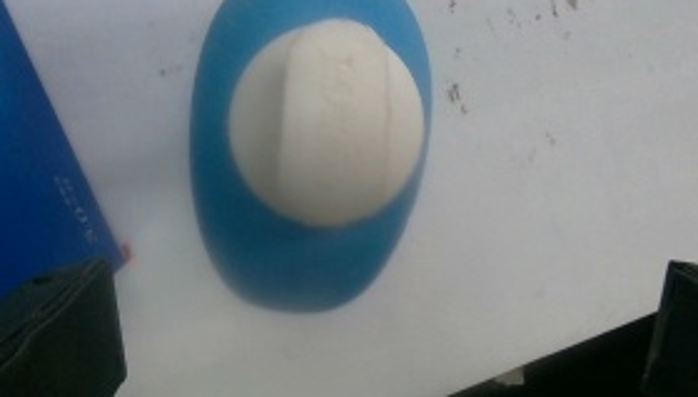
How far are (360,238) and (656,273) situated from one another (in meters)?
0.179

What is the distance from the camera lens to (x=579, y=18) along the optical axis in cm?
28.9

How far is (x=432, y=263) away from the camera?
11.75 inches

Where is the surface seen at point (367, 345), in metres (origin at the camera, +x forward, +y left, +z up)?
(0.300, -0.010, -0.083)

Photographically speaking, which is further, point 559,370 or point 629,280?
point 559,370

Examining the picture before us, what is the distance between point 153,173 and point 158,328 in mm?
82

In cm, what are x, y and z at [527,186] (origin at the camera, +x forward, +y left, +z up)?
(30.0, -9.6, 0.6)

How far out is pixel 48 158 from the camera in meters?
0.226

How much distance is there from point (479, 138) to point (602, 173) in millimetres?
74

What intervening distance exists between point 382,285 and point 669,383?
0.698ft

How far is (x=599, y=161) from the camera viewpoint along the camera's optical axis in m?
0.304

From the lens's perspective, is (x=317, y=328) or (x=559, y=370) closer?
(x=317, y=328)

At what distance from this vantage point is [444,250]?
0.979 ft

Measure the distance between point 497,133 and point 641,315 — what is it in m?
0.146

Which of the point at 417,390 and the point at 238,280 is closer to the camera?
the point at 238,280

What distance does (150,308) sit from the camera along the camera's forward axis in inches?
10.94

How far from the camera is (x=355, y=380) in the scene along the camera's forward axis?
303mm

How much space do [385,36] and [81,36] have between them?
145 millimetres

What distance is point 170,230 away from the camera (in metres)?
0.273

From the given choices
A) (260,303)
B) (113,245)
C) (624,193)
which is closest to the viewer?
(113,245)

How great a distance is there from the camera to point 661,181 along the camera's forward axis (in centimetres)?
31.1

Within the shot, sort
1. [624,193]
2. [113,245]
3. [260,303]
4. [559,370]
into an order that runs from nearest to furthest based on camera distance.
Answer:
1. [113,245]
2. [260,303]
3. [624,193]
4. [559,370]

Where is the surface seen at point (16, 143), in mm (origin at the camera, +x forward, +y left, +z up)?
(203, 128, 21)
